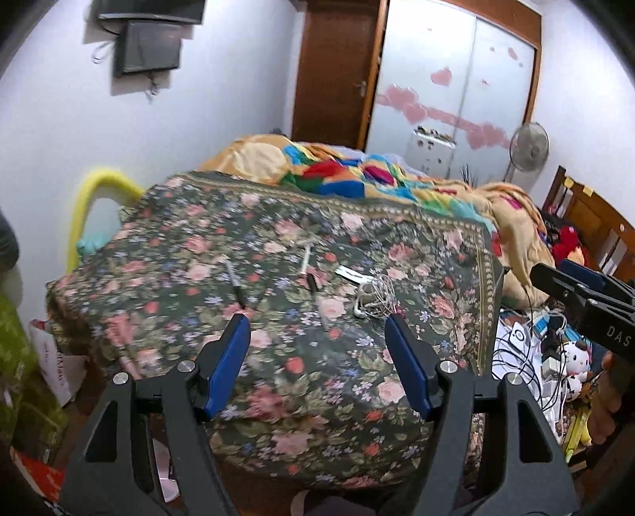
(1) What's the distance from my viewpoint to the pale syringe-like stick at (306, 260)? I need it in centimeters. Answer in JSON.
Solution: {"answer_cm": 48.7}
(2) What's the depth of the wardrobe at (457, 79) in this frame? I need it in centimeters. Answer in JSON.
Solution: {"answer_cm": 139.8}
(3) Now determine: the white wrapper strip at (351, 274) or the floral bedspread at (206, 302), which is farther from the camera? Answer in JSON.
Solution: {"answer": "white wrapper strip"}
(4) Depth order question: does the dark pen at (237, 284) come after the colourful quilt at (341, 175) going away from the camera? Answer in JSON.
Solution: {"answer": false}
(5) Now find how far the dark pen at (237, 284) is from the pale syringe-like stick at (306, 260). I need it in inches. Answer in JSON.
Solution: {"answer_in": 5.7}
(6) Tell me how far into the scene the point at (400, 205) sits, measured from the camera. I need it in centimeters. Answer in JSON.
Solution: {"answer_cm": 58.9}
